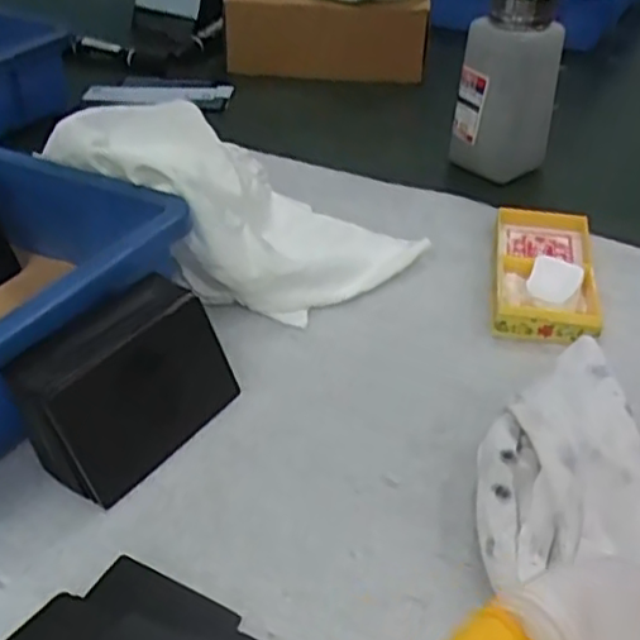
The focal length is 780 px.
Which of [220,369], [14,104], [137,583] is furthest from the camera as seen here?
[14,104]

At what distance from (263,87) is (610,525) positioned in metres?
0.475

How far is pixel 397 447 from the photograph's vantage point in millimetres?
338

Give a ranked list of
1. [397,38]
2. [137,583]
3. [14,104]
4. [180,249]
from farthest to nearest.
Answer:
[397,38] → [14,104] → [180,249] → [137,583]

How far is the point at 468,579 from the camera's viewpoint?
28.9cm

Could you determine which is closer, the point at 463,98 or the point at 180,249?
the point at 180,249

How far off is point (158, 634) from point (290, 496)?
3.01 inches

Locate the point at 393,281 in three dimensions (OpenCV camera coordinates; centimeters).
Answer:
(4.2, -2.2, 43.9)

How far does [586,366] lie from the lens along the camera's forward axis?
350mm

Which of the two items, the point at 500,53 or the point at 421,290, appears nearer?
the point at 421,290

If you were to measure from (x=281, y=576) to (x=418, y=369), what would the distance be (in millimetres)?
125

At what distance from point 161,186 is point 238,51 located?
338 millimetres

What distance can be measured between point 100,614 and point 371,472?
11.8cm

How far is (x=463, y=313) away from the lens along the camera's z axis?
41.8cm

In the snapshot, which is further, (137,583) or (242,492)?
(242,492)

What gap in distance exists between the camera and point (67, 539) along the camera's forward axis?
300mm

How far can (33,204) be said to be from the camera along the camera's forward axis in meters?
0.418

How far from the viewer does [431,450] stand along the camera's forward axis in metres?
0.337

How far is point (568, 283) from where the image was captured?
0.415 meters

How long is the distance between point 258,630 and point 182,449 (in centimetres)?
9.3

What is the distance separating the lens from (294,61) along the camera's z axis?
65.6 cm

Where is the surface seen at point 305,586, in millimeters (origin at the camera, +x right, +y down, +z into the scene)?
(-5, 98, 287)

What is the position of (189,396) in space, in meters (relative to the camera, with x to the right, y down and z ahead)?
(-0.058, 0.034, 0.347)
